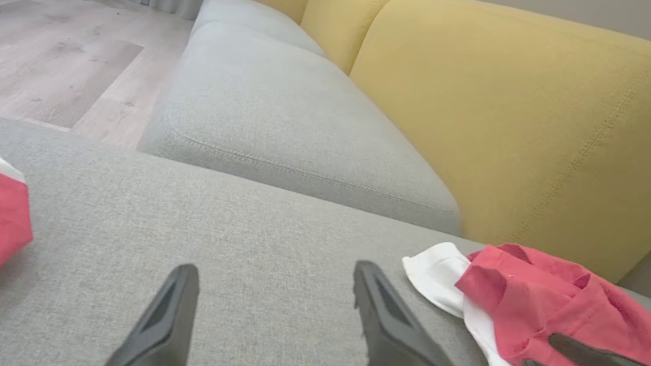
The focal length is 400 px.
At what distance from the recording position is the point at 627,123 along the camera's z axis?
628 millimetres

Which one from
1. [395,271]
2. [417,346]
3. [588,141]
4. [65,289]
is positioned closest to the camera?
[417,346]

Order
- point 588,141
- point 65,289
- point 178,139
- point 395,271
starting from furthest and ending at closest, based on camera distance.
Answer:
1. point 588,141
2. point 178,139
3. point 395,271
4. point 65,289

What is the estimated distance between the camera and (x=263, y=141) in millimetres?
610

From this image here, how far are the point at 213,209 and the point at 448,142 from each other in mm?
691

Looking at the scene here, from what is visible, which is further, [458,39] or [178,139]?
[458,39]

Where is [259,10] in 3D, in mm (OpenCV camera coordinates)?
(-352, -908, 2201)

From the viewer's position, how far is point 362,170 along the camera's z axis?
0.664 m

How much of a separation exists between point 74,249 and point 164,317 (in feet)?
0.648

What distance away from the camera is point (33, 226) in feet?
0.770

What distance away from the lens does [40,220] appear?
24.3cm

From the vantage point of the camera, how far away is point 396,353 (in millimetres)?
76

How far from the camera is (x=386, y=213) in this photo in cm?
66.3

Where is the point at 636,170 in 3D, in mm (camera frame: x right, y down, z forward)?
(466, -17, 653)

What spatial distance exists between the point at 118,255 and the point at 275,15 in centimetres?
224.4

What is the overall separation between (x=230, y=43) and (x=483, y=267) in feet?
3.266

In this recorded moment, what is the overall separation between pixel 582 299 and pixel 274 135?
461mm

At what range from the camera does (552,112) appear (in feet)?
2.296

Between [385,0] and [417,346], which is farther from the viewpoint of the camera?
[385,0]

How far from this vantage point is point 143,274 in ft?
0.766

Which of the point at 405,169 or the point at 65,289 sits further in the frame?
the point at 405,169

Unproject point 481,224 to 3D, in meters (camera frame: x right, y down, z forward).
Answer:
(0.283, 0.078, 0.761)

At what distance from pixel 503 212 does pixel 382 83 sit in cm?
71.7
